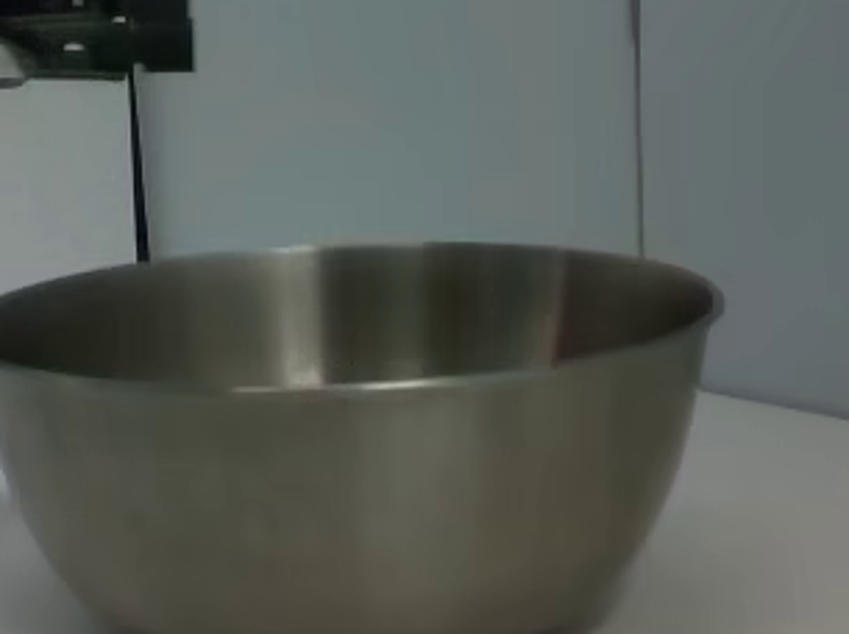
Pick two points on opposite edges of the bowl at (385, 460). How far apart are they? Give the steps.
True size ≈ 17.8 cm
Opposite edges: (5, 472), (681, 449)
Size in pixels = √((681 − 5)² + (472 − 449)²) = 676 px
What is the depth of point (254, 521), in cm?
40.2
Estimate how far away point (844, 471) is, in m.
0.609
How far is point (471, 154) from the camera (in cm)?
81.1
